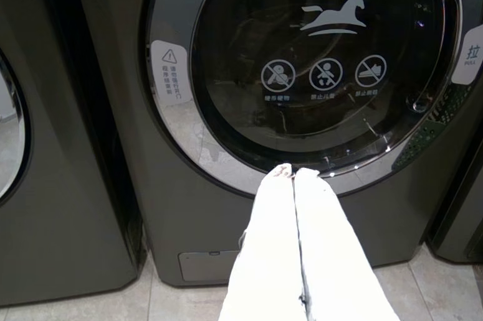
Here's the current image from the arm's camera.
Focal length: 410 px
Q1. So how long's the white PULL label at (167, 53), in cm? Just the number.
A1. 9.0

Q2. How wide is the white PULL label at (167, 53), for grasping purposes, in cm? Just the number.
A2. 5.3

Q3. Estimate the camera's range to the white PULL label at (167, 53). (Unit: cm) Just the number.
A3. 57.5

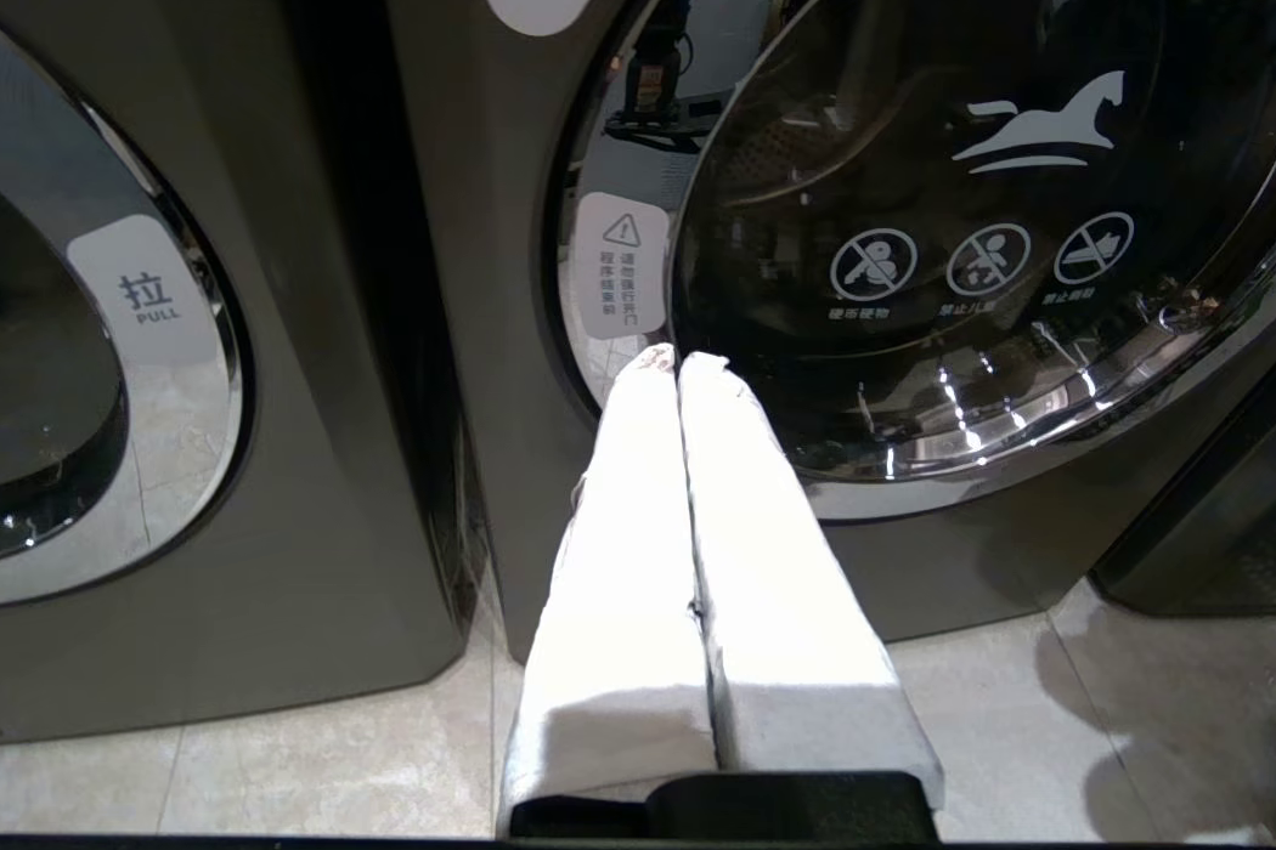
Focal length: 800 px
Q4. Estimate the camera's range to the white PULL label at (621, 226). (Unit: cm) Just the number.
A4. 43.9

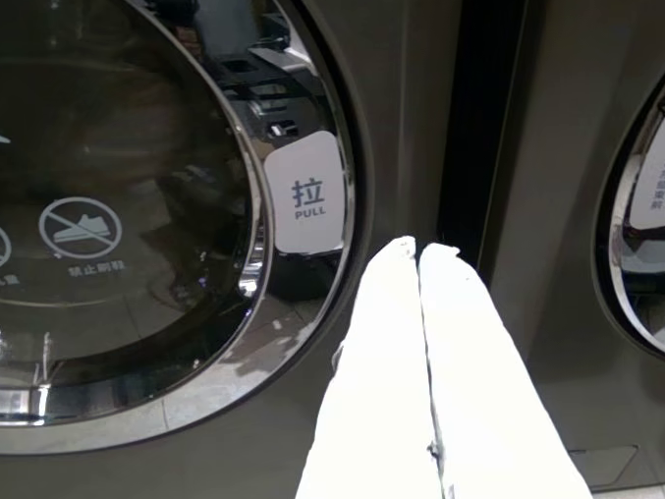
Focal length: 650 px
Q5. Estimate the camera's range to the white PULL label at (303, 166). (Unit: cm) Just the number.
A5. 42.8

